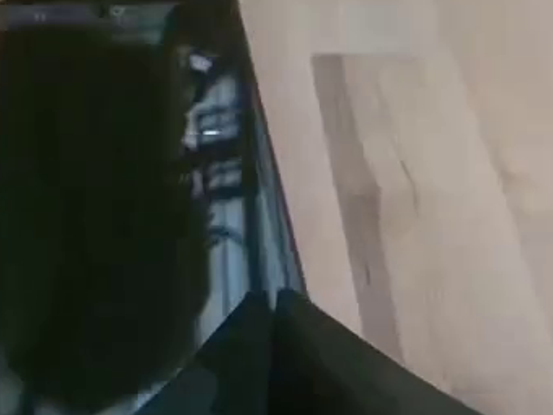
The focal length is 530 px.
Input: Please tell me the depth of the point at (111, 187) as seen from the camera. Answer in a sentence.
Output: It's 4.7 inches away.
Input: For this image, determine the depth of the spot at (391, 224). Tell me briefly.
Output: About 5.4 inches.
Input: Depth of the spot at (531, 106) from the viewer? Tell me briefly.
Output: Close to 6.3 inches.
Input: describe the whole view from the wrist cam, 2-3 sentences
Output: A blurry close view of a pale wooden surface made of joined strips, some darker than others. On the left is a dark, glossy thing with bluish-white reflections and a big dark blob across it. Two dark gripper fingers point up from the bottom edge.
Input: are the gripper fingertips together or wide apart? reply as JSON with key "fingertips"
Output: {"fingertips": "together"}
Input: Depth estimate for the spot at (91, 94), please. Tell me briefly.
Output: Roughly 5.1 inches.
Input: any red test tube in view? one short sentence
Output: No, there's no red test tube in view.
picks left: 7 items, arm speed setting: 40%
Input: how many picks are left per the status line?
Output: 7 items
